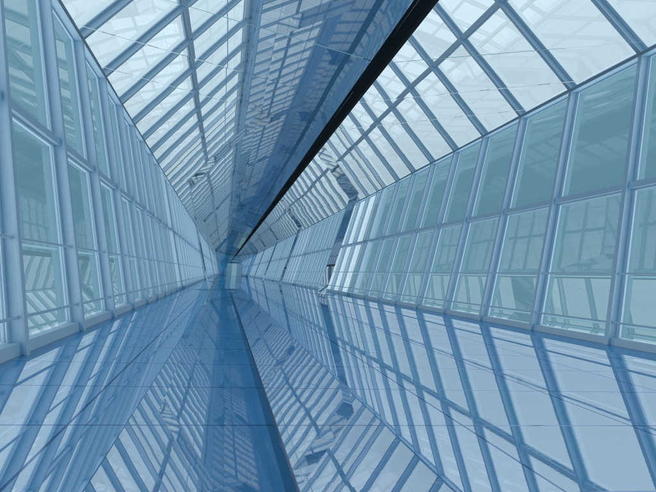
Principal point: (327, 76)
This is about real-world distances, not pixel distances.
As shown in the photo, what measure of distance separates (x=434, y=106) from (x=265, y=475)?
346 inches

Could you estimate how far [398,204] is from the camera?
37.8m

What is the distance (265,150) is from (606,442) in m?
11.9

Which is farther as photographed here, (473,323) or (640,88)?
(473,323)

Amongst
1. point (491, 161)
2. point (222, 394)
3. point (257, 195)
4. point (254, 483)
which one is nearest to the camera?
point (254, 483)

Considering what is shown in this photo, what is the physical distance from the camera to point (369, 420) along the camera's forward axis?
2944mm

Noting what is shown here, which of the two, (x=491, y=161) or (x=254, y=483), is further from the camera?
(x=491, y=161)

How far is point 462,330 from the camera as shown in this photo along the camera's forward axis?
8701mm

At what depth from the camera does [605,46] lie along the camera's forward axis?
8.41m

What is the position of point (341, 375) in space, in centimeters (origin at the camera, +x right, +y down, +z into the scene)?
(10, 234, 426)

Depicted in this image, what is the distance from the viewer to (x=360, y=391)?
3696 mm

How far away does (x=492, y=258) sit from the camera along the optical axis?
11596 mm

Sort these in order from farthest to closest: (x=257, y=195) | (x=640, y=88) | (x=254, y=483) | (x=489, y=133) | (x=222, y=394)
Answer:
(x=257, y=195)
(x=489, y=133)
(x=640, y=88)
(x=222, y=394)
(x=254, y=483)

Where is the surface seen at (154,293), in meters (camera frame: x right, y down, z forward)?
(-4.42, 5.53, 13.83)

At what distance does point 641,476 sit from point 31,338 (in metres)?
4.78

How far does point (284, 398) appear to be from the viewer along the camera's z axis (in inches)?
133

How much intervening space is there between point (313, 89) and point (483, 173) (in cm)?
3037

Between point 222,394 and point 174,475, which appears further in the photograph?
point 222,394

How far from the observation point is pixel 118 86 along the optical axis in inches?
466

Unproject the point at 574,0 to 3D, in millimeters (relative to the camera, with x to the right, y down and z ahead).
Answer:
(2919, -901, 6428)

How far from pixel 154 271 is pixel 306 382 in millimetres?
11319

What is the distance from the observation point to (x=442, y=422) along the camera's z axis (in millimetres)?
2971

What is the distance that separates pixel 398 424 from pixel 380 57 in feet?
17.3
